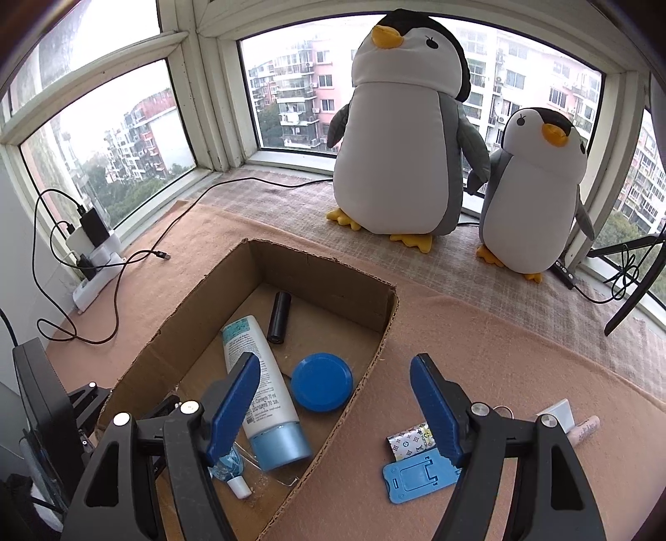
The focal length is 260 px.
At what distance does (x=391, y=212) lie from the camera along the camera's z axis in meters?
0.298

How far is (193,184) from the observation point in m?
0.494

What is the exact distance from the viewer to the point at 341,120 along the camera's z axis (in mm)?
295

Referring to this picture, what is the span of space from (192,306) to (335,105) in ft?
1.319

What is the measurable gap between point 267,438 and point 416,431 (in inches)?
4.49

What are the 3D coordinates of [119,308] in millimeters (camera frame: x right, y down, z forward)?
(-324, 30, 289)

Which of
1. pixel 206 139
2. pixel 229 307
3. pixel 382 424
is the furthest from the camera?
pixel 206 139

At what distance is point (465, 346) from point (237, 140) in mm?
587

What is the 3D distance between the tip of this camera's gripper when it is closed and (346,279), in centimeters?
10.1

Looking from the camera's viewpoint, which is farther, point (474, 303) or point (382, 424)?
point (474, 303)

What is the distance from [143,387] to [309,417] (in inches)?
6.25

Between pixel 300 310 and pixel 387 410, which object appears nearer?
pixel 387 410

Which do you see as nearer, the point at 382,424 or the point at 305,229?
the point at 382,424

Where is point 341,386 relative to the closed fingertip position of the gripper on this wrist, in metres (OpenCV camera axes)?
(0.005, 0.040, 0.063)

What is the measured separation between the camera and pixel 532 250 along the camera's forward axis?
0.239 m

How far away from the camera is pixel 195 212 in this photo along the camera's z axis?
1.378 ft

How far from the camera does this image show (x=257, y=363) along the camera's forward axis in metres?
0.109

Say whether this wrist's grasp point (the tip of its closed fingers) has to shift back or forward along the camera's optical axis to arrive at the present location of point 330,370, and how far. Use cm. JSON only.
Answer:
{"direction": "forward", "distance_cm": 7.2}

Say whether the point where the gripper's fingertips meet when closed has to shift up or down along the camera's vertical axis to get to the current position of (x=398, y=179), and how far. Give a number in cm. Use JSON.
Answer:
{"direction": "up", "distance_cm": 16.1}

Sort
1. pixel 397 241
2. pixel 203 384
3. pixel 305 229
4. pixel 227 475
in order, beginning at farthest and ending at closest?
pixel 305 229 > pixel 397 241 > pixel 203 384 > pixel 227 475

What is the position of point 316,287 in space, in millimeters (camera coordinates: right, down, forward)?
(-17, -2, 248)

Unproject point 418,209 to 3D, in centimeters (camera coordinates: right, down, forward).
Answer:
(10.0, -9.4, 28.4)

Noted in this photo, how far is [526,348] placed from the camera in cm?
21.4

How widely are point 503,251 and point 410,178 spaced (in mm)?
147

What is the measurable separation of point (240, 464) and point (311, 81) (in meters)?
0.551

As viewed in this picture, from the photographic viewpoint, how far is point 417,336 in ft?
0.788

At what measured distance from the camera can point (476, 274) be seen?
28.5cm
